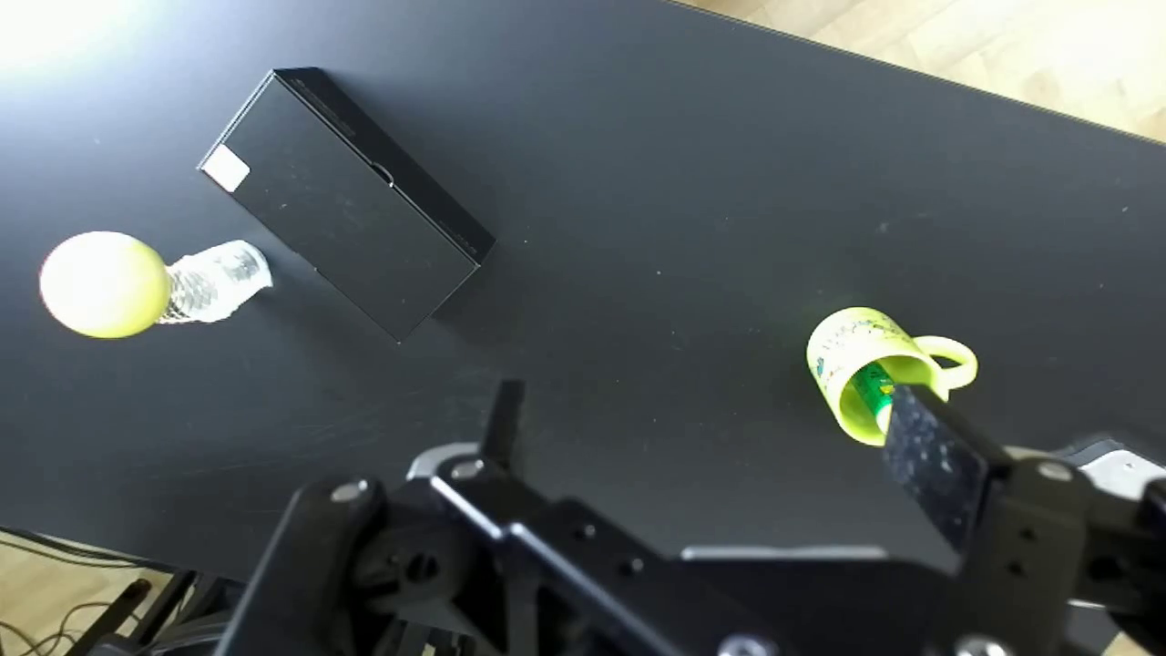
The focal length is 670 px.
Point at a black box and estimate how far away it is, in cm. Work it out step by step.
Location: (342, 206)
Edges: (300, 254), (396, 144)
Size in the image = √((396 − 300)² + (254 − 144)²) = 146 px
True size ≈ 11.8 cm
Depth = focal length × true size ÷ size in the image = 670 × 11.8 ÷ 146 = 54.2 cm
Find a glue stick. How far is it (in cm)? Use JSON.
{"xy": [874, 387], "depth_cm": 55.7}
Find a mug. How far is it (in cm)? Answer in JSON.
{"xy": [851, 346], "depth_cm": 54.0}
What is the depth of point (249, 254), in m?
0.600
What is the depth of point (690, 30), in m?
0.517
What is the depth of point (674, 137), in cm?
54.9
